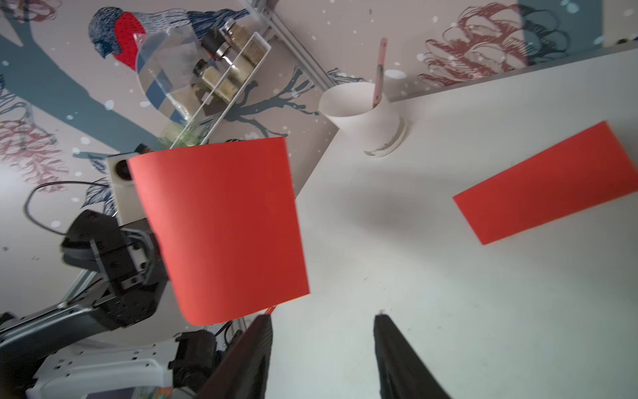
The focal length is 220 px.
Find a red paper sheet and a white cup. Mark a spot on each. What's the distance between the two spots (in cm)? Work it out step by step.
Red paper sheet: pixel (581, 173), depth ≈ 22.9 cm
White cup: pixel (375, 128), depth ≈ 48.6 cm
Difference in the image plane ≈ 18.9 cm
Depth difference = 48.6 − 22.9 = 25.7 cm
Straight-line distance = √(difference in the image plane² + depth difference²) = √(18.9² + 25.7²) = 31.9 cm
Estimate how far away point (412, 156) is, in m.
0.473
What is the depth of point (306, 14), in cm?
63.7
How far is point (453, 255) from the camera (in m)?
0.316
